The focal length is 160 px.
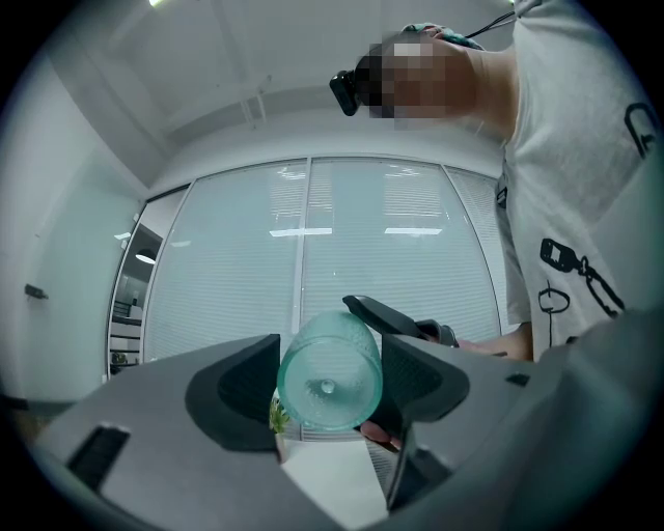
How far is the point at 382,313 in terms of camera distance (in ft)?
0.481

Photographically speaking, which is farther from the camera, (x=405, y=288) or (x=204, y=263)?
(x=204, y=263)

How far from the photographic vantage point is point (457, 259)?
0.726 metres

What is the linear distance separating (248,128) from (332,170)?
136.7cm

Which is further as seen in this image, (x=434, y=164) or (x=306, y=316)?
(x=434, y=164)

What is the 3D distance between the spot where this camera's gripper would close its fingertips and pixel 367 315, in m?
0.049

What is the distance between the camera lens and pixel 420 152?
1040mm

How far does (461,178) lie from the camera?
95.8 centimetres

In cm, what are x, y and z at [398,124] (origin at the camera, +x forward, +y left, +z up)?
(123.4, -71.2, 144.3)

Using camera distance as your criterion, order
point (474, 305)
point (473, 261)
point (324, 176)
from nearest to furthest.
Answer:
1. point (474, 305)
2. point (473, 261)
3. point (324, 176)

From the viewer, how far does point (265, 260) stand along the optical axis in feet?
2.511

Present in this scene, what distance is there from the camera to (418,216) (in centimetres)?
83.3

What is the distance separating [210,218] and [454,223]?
1.605 m

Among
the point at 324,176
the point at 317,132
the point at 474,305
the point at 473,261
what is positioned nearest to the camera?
the point at 474,305

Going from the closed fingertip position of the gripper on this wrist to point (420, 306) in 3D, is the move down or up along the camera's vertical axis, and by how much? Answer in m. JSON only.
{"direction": "down", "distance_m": 0.145}

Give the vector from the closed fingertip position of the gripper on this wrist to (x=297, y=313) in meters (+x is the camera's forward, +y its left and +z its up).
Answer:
(0.548, 0.152, -0.166)

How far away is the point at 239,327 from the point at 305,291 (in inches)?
14.30

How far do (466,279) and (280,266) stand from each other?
38.49 inches

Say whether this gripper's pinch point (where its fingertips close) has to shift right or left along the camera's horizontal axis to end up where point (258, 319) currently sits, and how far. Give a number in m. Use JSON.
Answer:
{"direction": "left", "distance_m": 0.335}

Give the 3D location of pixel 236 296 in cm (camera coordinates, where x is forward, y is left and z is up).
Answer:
(70.3, 46.8, -16.2)

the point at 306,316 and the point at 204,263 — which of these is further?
the point at 204,263

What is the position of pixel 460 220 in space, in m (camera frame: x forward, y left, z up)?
(0.818, -0.832, 0.278)

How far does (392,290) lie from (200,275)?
1.037 metres

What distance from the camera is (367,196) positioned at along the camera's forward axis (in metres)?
0.893

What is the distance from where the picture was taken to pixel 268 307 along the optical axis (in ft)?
2.227

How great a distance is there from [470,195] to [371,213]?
85.4cm

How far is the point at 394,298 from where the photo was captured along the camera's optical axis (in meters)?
0.674
